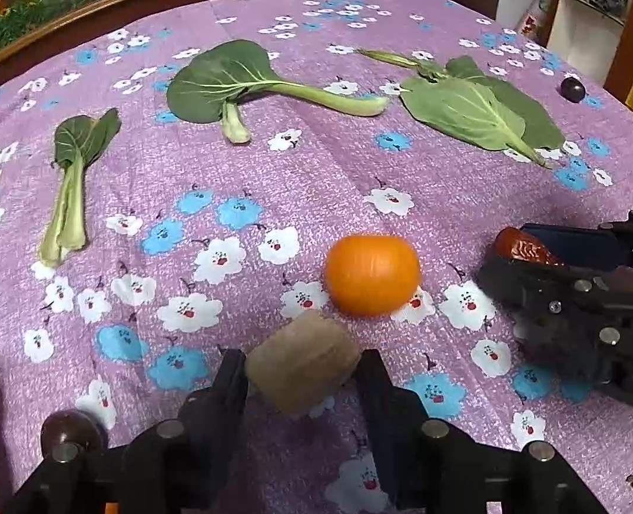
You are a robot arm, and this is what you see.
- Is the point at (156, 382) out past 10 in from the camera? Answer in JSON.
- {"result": false}
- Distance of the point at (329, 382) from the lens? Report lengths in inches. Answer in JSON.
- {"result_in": 4.2}
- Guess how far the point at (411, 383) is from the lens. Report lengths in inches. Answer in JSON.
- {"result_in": 5.0}
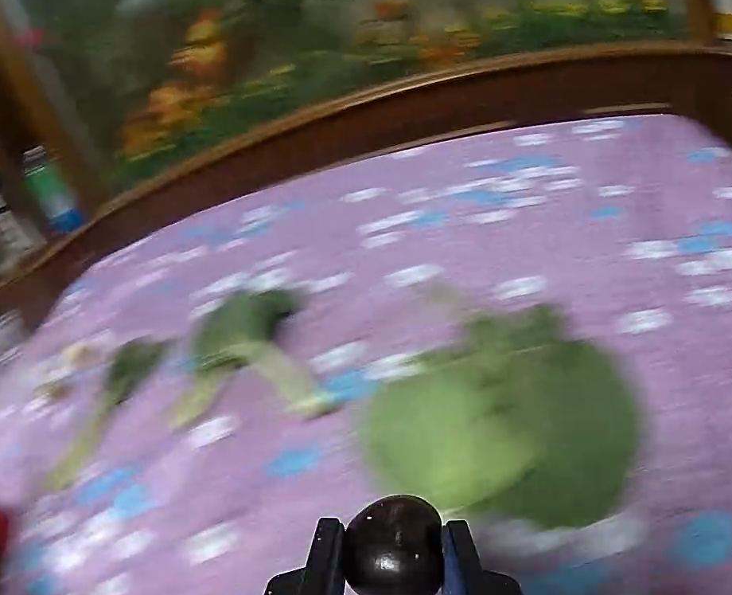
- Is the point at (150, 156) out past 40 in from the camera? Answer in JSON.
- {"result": true}
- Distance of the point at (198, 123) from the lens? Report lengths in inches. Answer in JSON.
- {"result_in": 50.0}
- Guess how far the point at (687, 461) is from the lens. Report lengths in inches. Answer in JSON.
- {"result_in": 6.4}
